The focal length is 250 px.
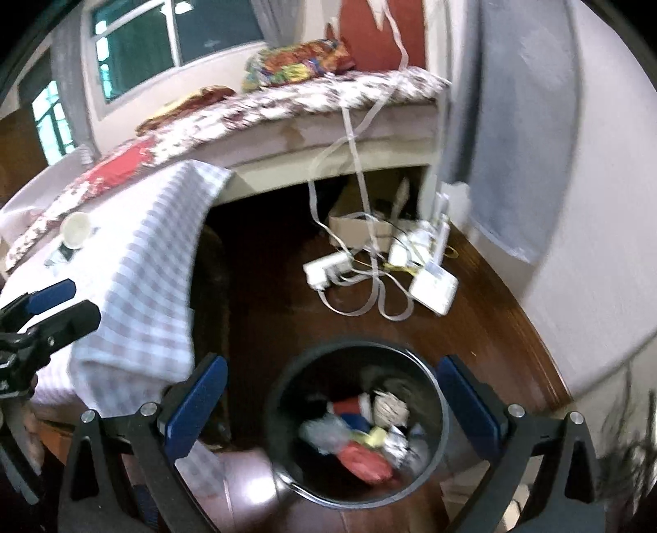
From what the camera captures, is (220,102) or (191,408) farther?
(220,102)

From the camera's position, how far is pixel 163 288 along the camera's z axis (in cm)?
29.1

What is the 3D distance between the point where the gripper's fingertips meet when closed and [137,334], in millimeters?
227

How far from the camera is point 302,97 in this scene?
48.3 centimetres

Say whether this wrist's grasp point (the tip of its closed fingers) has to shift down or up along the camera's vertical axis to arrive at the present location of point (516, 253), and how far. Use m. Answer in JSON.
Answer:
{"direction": "up", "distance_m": 0.084}

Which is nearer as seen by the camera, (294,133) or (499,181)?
(499,181)

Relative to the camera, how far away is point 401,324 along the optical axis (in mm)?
642

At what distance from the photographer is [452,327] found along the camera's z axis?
0.61m

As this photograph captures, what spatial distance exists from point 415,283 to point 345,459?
478 millimetres

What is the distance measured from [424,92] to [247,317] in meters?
0.81

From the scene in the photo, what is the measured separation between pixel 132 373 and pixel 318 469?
31.8 centimetres

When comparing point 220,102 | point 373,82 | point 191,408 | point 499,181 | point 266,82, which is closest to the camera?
point 191,408

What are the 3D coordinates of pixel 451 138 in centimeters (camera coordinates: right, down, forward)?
(24.3, -29.3, 40.8)

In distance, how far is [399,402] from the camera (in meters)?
0.41

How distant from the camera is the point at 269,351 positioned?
2.057ft

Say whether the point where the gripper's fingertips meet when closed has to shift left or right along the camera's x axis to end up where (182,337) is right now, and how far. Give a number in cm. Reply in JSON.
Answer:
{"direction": "left", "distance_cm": 18.0}

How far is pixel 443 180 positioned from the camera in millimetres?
485

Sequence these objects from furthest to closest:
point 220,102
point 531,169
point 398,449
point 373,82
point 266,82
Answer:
point 266,82, point 220,102, point 373,82, point 398,449, point 531,169

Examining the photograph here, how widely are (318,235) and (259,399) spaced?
1.974ft

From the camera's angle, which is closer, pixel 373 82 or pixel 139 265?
pixel 139 265

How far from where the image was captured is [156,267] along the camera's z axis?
0.29 meters

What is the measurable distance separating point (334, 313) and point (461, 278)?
0.41 meters

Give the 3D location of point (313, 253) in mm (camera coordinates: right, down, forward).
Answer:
(-60, -100, 855)

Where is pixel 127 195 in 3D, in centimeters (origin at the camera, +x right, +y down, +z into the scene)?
(-46.8, -20.0, 41.3)

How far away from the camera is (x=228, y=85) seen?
1.46 meters

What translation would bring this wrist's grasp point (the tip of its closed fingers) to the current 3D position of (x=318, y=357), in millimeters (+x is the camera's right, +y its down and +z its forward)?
(-19, 71, 221)

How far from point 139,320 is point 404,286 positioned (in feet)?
2.17
